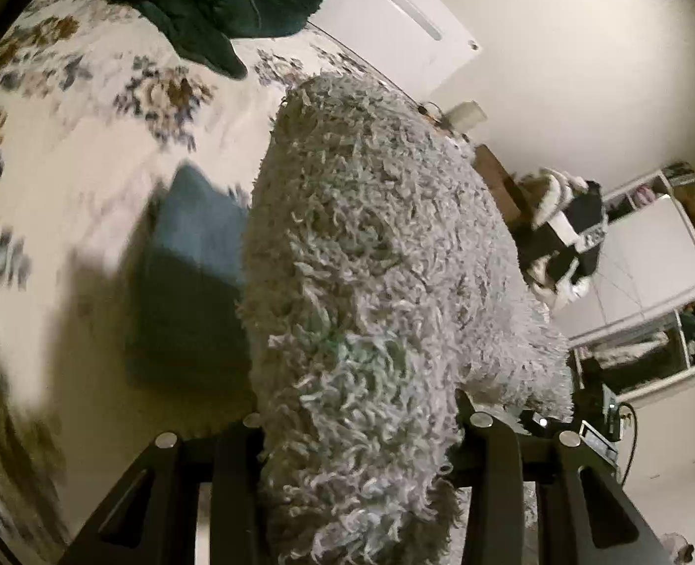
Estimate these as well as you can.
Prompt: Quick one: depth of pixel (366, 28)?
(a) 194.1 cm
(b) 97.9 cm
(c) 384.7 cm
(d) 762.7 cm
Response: b

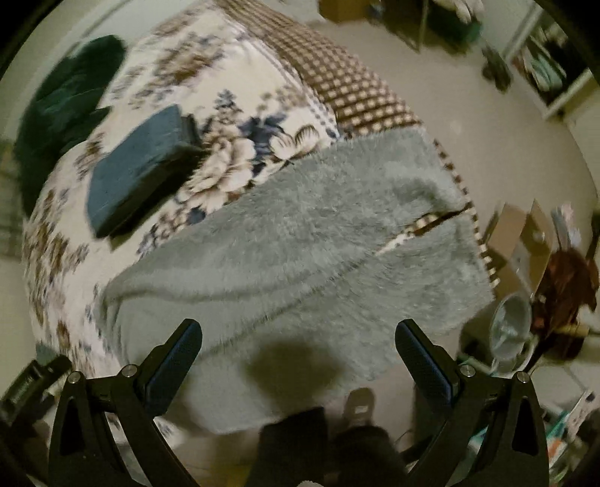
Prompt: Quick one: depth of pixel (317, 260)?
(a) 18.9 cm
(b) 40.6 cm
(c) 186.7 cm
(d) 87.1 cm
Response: b

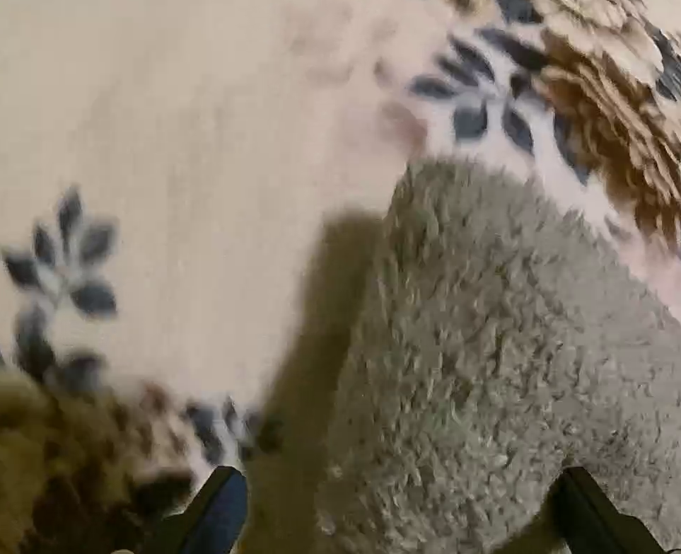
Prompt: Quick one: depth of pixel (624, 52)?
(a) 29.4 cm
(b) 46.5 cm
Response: a

